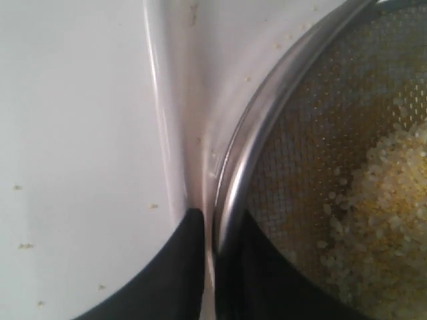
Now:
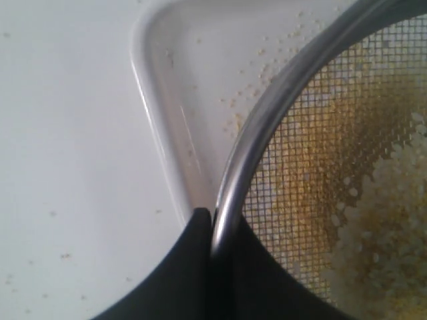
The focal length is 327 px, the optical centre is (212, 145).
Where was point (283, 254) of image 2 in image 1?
hidden
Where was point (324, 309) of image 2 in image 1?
on the gripper
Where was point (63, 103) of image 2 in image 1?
[56, 40]
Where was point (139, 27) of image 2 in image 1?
out of view
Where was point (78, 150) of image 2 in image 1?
[66, 107]
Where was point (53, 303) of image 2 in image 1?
out of view
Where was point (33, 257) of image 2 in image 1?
out of view
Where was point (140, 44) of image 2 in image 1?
out of view
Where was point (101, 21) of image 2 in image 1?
out of view
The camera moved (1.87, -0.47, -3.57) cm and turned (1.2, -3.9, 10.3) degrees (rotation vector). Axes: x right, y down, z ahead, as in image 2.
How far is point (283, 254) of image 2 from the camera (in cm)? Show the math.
In image 1: hidden, so can't triangulate
Estimated depth ~ 16.7 cm
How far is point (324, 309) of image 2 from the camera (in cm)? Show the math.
In image 1: it moves with the camera, so can't triangulate
Estimated depth ~ 6.2 cm
